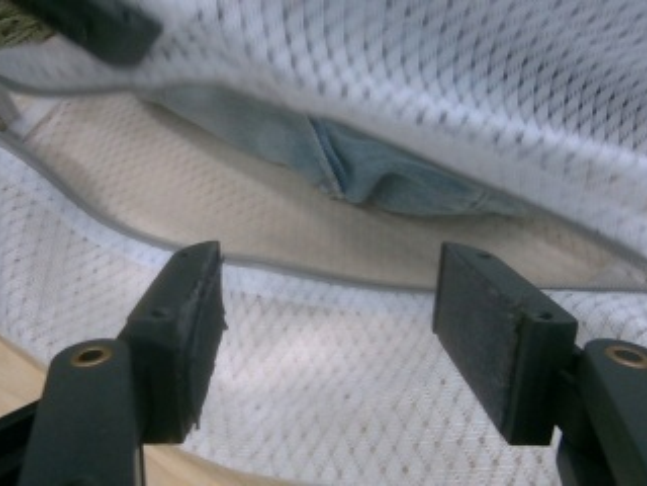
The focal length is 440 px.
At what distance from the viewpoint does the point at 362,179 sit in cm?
19.9

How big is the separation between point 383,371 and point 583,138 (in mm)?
104

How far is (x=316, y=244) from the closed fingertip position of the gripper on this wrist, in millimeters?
87

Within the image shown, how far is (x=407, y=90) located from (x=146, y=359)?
0.109 metres

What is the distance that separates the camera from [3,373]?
169mm

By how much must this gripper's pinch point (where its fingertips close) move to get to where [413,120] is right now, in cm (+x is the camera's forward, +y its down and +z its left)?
(2.4, -4.4, -2.8)

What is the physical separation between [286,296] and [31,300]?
0.356 ft

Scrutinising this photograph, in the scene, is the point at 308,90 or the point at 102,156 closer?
the point at 308,90

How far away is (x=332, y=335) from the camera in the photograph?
175 mm

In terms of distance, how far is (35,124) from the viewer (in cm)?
23.4

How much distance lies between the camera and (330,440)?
155 mm

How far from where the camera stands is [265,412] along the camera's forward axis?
0.161m

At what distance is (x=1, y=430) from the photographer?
0.059 m

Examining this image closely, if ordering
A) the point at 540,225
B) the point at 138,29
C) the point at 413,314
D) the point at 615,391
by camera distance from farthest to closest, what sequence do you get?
the point at 540,225
the point at 413,314
the point at 138,29
the point at 615,391

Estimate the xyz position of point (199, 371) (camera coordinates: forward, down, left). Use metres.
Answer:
(0.076, 0.023, 0.022)

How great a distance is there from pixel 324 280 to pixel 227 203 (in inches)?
2.48

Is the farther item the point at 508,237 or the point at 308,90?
the point at 508,237

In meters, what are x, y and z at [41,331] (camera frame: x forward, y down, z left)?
(0.172, 0.036, 0.116)

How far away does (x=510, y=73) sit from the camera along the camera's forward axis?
14.1cm

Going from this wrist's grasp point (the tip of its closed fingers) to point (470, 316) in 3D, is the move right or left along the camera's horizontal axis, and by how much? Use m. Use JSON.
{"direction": "right", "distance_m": 0.030}

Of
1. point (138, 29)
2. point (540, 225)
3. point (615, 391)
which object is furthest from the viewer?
point (540, 225)

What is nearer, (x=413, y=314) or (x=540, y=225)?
(x=413, y=314)

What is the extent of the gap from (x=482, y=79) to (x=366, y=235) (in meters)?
0.084

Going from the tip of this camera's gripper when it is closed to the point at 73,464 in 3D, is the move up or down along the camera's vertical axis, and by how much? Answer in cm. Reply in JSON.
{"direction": "down", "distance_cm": 1.8}

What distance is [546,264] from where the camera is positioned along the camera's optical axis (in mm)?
200

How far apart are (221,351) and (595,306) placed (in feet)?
0.435

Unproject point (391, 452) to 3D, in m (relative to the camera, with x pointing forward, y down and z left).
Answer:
(0.152, 0.071, -0.023)
